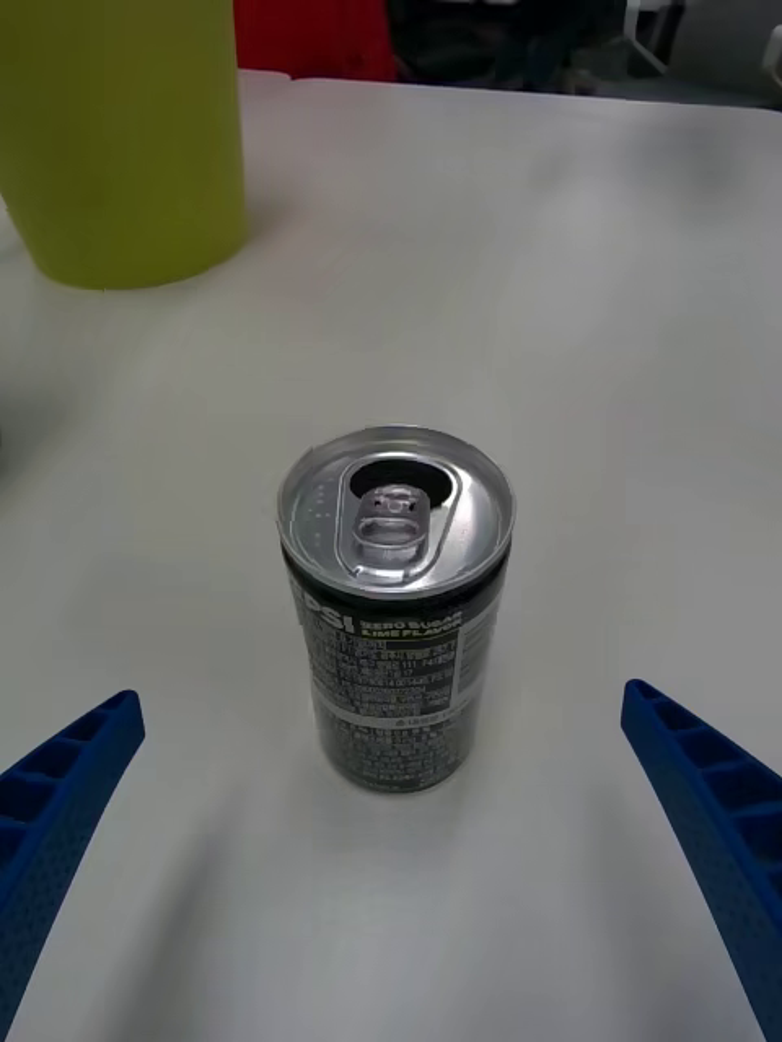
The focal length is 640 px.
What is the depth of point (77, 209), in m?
0.387
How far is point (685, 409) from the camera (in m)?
0.331
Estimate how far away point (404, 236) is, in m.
0.476
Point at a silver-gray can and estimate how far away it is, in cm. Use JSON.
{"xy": [398, 570], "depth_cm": 12.9}
